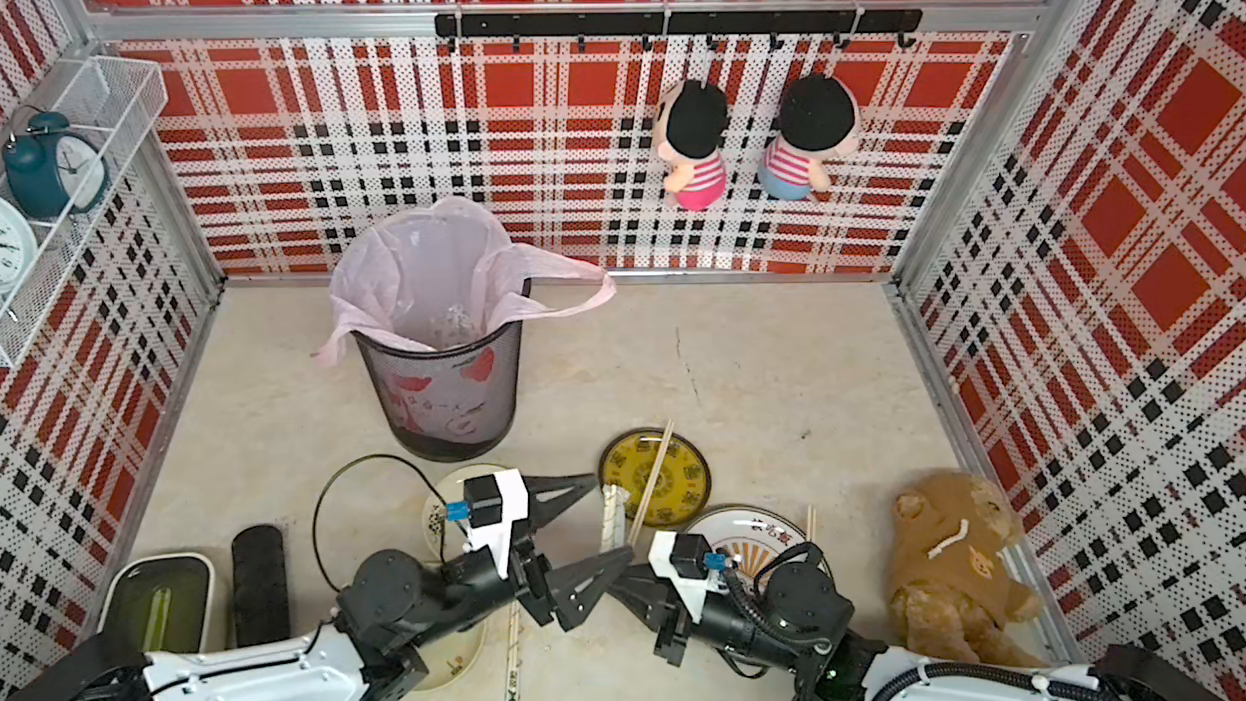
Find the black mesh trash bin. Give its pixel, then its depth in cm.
(441, 403), 88.8 cm
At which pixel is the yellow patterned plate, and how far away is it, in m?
(682, 490), 0.983 m
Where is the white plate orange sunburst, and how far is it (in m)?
(749, 535), 0.934 m
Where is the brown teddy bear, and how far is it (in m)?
(953, 593), 0.796 m
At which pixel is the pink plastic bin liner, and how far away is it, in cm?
(446, 272), 96.0 cm
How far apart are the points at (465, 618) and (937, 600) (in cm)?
52.9
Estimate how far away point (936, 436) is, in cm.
103.5
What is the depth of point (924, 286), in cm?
123.3
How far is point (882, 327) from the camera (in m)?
1.19
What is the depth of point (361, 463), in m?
0.56
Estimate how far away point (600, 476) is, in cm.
98.3
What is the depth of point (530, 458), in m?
1.01
